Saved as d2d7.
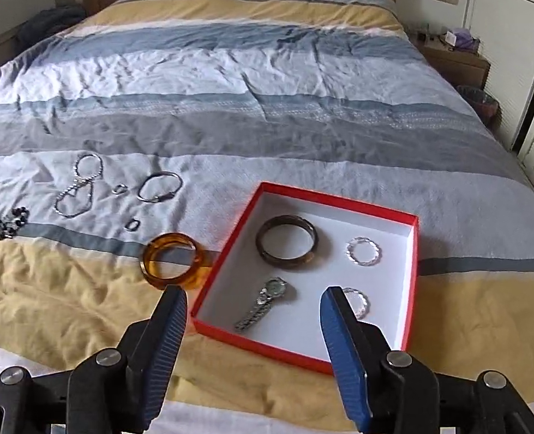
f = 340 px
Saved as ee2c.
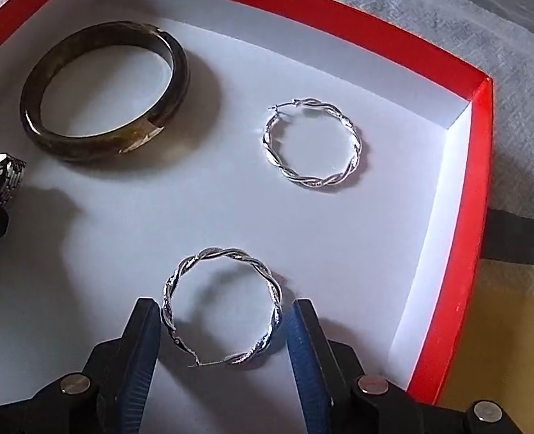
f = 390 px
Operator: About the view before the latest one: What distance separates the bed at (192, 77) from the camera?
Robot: Approximately 78.6 cm.
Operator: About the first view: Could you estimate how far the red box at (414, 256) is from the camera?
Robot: Approximately 34.9 cm.
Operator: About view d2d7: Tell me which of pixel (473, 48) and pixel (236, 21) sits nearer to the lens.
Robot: Pixel (236, 21).
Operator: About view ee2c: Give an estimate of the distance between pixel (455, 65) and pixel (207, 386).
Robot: Approximately 15.1 cm.
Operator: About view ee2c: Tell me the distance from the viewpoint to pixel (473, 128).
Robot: Approximately 14.1 cm.
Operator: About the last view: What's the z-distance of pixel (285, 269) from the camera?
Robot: Approximately 13.6 cm.
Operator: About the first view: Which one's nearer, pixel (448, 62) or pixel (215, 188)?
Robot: Pixel (215, 188).
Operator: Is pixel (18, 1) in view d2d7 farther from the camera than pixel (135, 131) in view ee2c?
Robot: Yes.
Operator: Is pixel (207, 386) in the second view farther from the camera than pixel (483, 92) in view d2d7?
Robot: No.
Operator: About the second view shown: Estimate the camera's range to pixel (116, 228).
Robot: Approximately 13.2 cm.
